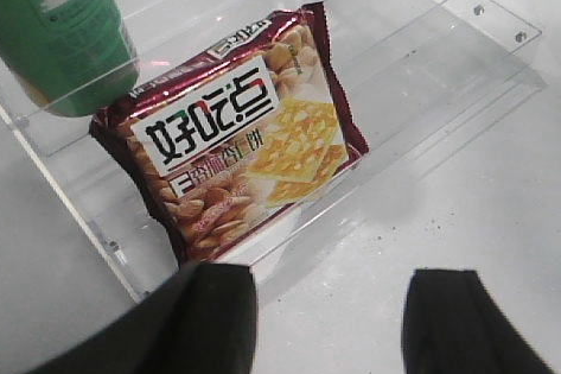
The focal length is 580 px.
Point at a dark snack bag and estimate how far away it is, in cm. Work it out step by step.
Location: (229, 139)
Opposite edges: (141, 194), (335, 77)
Apparent size = √((335 - 141)² + (194 - 77)²) = 227 px
Physical size ≈ 13.5 cm
Depth = focal length · physical size / apparent size = 580 · 13.5 / 227 = 34.5 cm
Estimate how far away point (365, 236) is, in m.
0.392
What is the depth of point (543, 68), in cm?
47.2
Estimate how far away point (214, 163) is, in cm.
33.0
